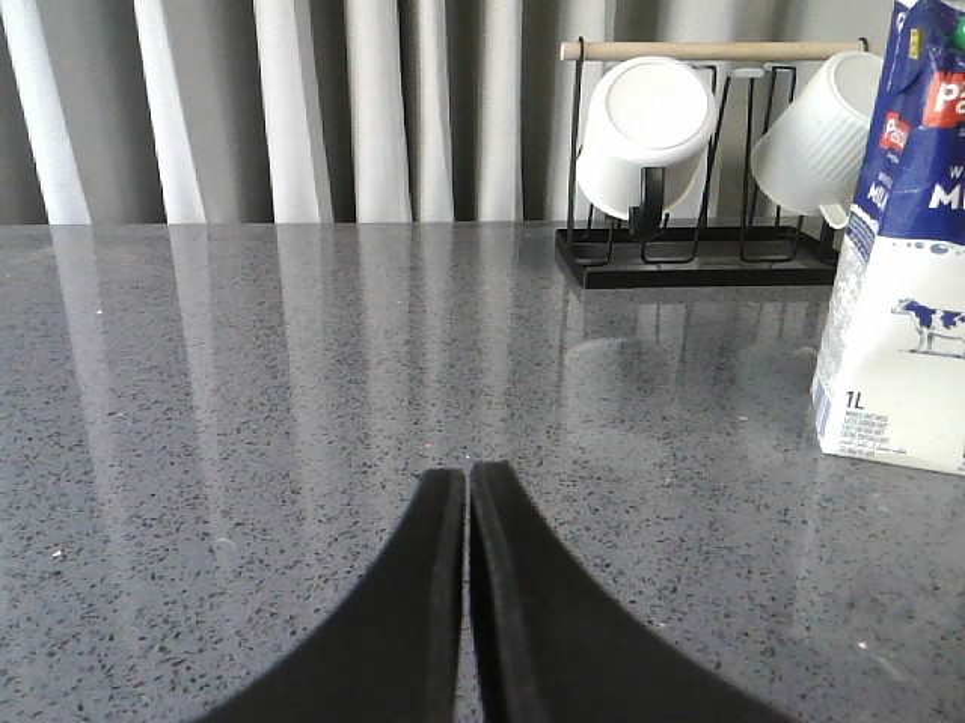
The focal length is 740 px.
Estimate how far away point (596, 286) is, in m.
0.582
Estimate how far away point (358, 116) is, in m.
0.742
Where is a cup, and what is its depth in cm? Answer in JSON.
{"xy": [805, 161], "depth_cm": 54.6}
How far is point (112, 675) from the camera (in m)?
0.238
